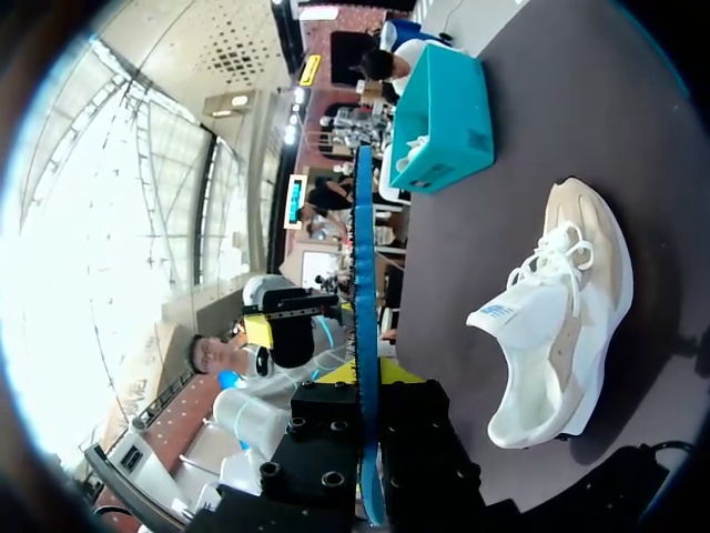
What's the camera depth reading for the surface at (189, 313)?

159.0 inches from the camera.

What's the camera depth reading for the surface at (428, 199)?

29.1 inches from the camera.

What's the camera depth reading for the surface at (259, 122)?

188.3 inches from the camera.

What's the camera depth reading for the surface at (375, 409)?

2.8 inches from the camera.

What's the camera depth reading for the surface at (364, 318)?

2.4 inches from the camera.

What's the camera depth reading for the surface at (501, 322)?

5.4 inches from the camera.

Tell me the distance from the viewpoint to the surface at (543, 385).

The depth is 7.0 inches.

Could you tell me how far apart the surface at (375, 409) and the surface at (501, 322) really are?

Looks like 4.4 inches.

